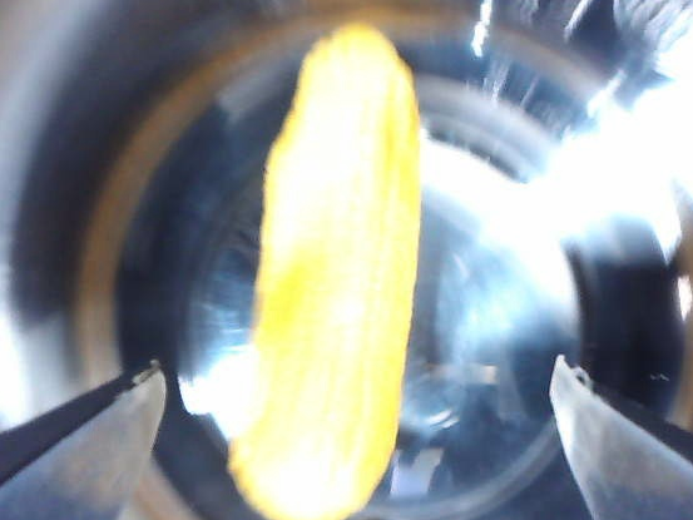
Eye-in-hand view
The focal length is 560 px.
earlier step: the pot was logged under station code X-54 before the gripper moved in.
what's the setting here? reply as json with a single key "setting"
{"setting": "a shiny, round metal pot seen from above"}
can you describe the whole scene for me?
the camera looks down at a yellow ear of corn in front of a shiny, round metal container. strong light reflects off the metal, especially on the right, and the image is blurry and overexposed in places. two gripper fingertips poke in from the lower left and lower right.
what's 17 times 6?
102
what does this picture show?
a bright yellow ear of corn seen from above over a shiny metal pot, with the tips of a gripper at the lower edges.
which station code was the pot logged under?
X-54
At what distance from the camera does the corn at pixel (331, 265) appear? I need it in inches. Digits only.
6.4
